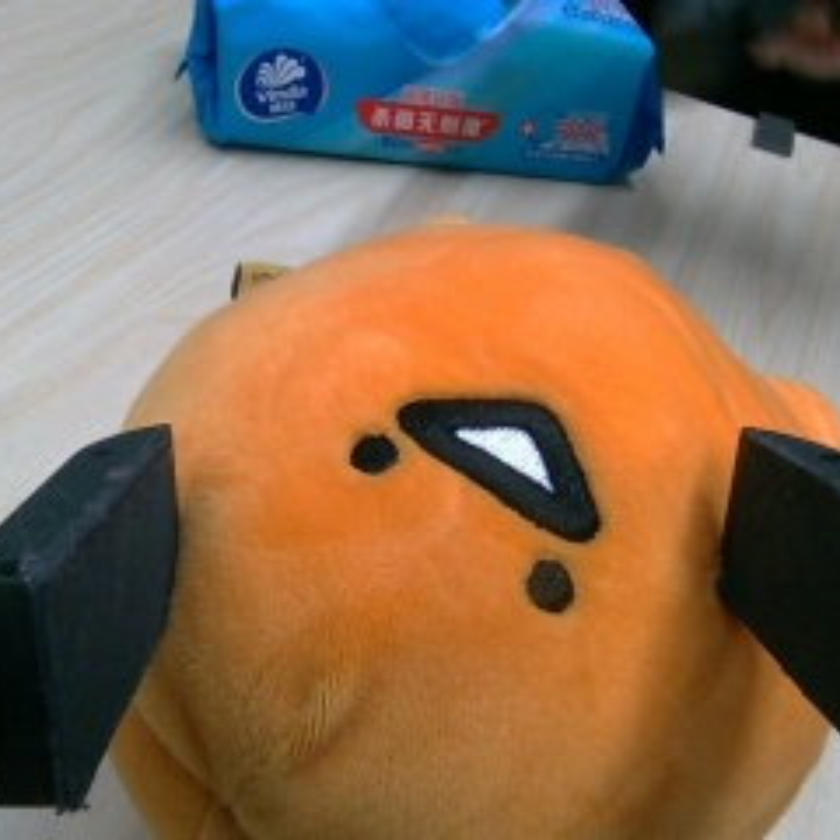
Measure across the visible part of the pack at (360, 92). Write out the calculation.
Physical size ~ 19.7 cm
Edge pixels: (194, 92), (659, 92)
Size in the image = 659 - 194 = 465 px
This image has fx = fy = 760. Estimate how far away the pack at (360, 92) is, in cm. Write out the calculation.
Depth = focal length * physical size / size in the image = 760 * 19.7 / 465 = 32.2 cm
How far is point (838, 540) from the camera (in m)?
0.077
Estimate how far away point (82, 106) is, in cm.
33.9
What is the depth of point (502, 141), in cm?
32.8
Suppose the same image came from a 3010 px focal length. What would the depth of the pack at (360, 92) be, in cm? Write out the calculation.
Depth = focal length * physical size / size in the image = 3010 * 19.7 / 465 = 127.5 cm
